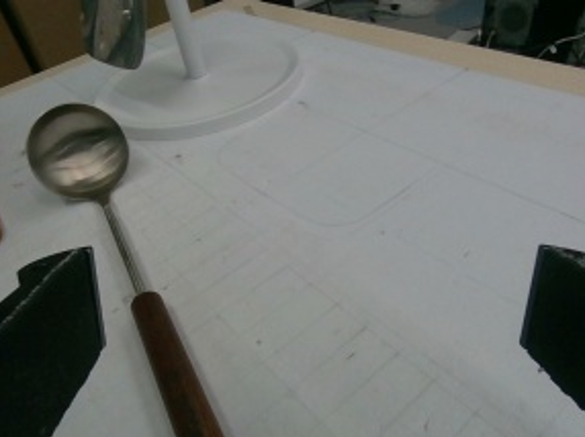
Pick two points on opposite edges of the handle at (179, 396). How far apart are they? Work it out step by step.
True span ≈ 1.7 cm
Edges: (164, 403), (202, 387)
Apparent span = √((202 - 164)² + (403 - 387)²) = 41 px
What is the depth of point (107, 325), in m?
0.240
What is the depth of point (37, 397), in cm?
7.0
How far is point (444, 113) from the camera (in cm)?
34.1
